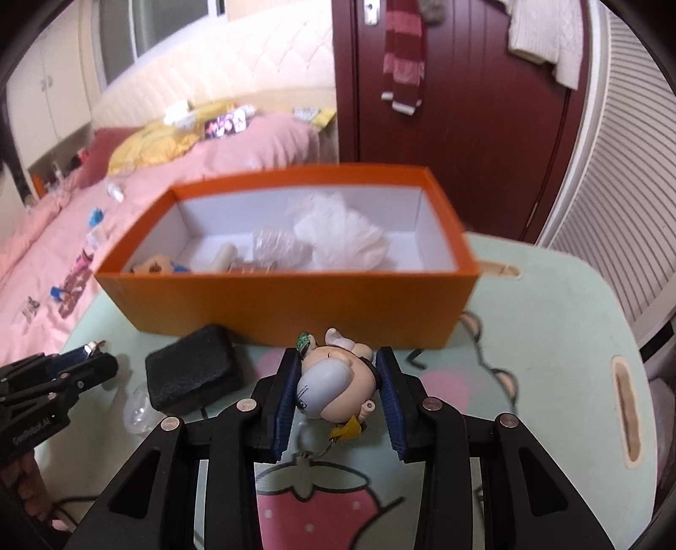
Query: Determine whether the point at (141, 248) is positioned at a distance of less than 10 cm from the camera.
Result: nope
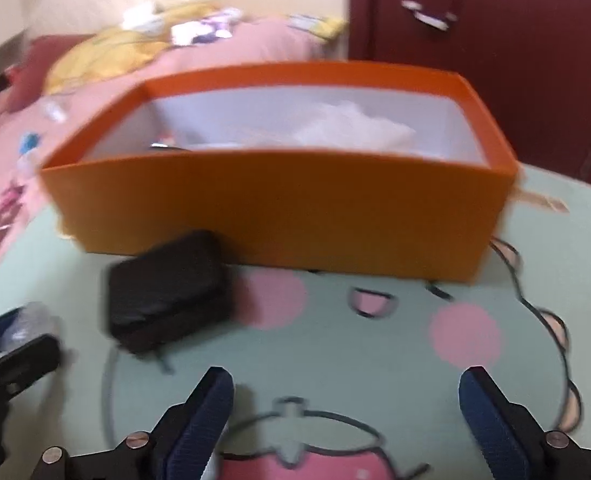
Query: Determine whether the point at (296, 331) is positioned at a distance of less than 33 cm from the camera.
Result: yep
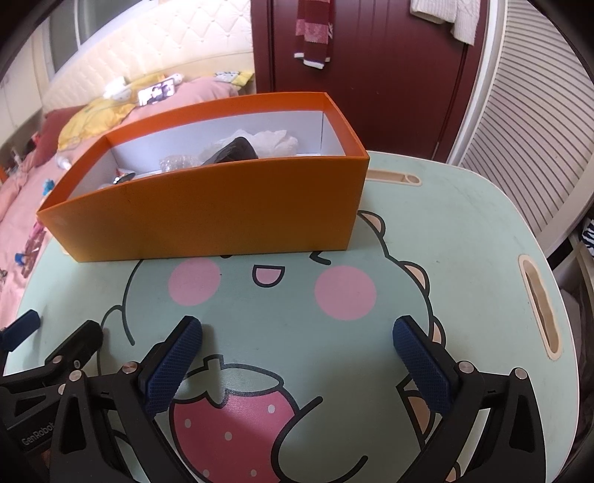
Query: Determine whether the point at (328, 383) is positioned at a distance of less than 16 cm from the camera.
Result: yep
